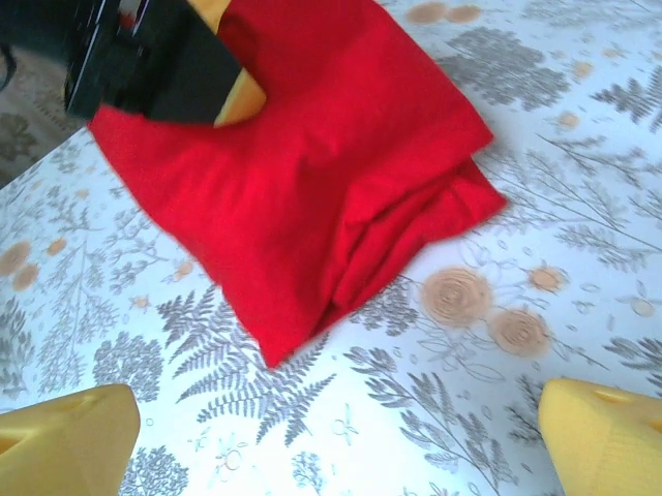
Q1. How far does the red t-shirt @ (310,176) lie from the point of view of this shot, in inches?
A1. 9.3 inches.

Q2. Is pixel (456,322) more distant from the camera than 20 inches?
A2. No.

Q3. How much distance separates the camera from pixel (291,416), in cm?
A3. 24.0 centimeters.

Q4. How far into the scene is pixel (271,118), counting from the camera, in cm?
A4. 23.8 centimeters.

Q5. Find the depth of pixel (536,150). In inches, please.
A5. 11.4 inches.

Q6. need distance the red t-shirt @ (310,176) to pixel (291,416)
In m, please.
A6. 0.143 meters.

